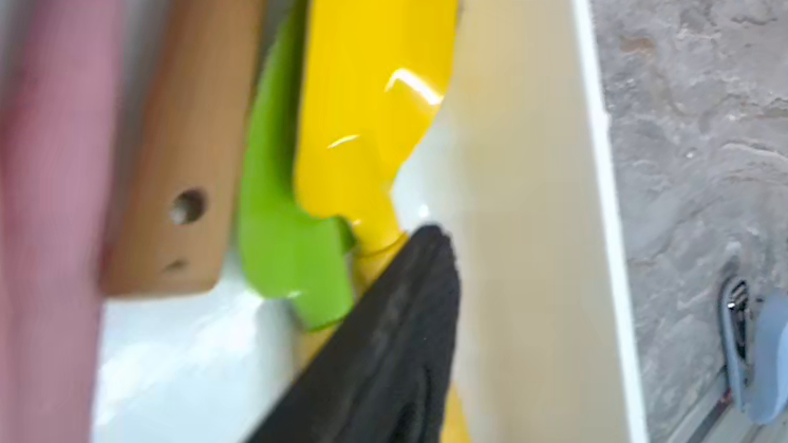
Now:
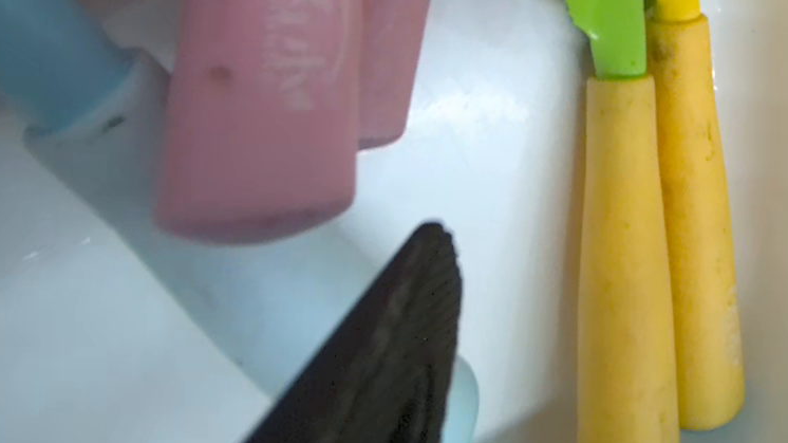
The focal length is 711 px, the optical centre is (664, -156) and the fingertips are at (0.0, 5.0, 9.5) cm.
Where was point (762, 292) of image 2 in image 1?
out of view
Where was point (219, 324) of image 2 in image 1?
out of view
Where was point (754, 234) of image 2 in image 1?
[494, 407]
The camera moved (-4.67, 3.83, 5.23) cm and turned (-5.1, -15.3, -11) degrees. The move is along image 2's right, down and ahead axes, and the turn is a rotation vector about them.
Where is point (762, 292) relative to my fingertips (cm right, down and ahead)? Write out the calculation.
In image 1: out of view, so can't triangulate
Depth ≈ 20.6 cm
Right of the camera ≈ 2.9 cm
Down from the camera ≈ 12.1 cm
From the fingertips = (right, down, depth) - fingertips = (2.9, 12.1, 20.6) - (0.0, 5.0, 9.5) = (2.9, 7.1, 11.1) cm
Would closing now pinch that exact spot? no
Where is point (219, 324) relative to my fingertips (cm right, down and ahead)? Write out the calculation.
In image 1: out of view, so can't triangulate
Depth ≈ 10.5 cm
Right of the camera ≈ -6.6 cm
Down from the camera ≈ 6.6 cm
From the fingertips = (right, down, depth) - fingertips = (-6.6, 6.6, 10.5) - (0.0, 5.0, 9.5) = (-6.6, 1.6, 1.0) cm
Would closing now pinch that exact spot? no
